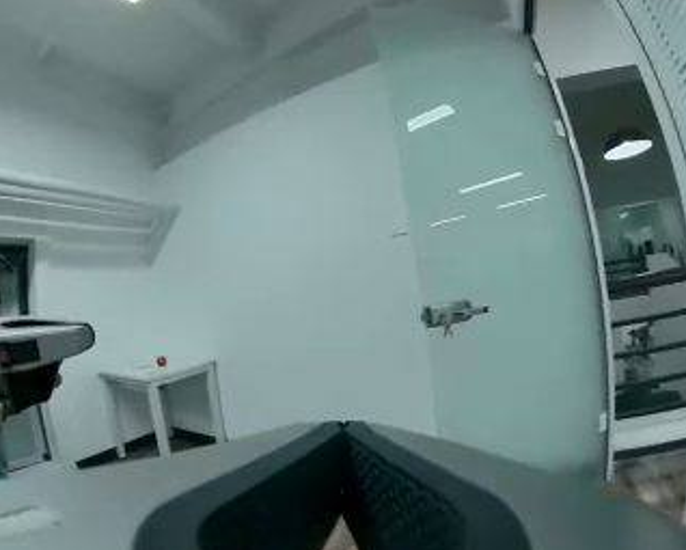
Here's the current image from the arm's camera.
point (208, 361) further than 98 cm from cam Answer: yep
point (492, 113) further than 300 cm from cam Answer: nope
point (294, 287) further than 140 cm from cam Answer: yep
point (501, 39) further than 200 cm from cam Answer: nope
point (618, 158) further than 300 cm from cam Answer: nope
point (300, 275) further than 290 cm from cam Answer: nope
